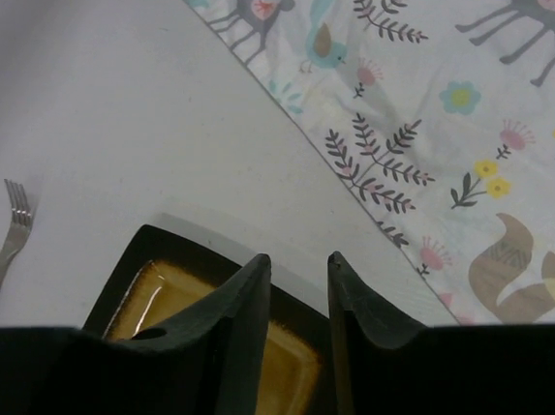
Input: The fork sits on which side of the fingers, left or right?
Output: left
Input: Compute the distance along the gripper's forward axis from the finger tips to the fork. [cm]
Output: 13.6
